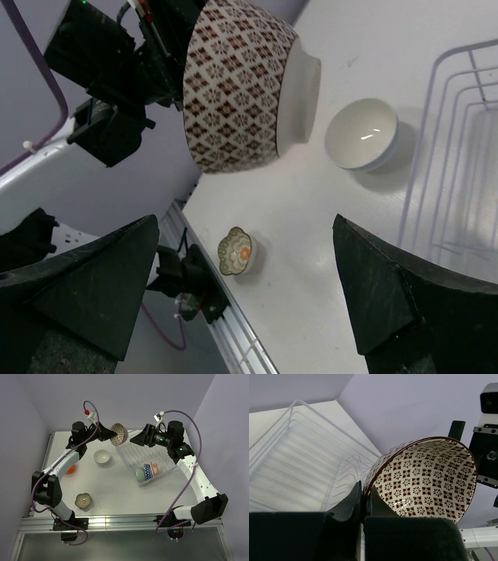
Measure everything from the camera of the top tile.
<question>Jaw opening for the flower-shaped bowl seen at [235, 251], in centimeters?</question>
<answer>Approximately 7.6 centimetres.</answer>
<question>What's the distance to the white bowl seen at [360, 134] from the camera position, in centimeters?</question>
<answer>It's about 50.6 centimetres away.</answer>
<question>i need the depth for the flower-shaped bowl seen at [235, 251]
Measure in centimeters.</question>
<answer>Estimated at 64.7 centimetres.</answer>
